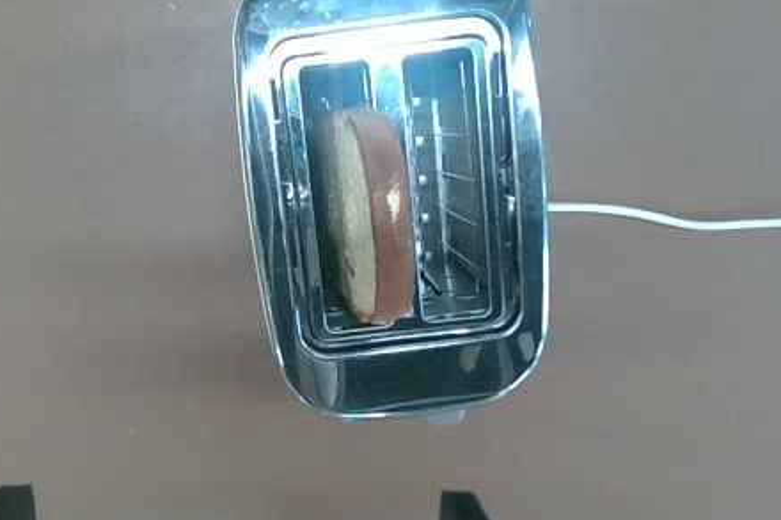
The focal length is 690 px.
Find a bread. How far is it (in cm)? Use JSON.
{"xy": [362, 157], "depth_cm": 30.6}
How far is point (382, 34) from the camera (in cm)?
34.0
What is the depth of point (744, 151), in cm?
52.9
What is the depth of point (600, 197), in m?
0.537
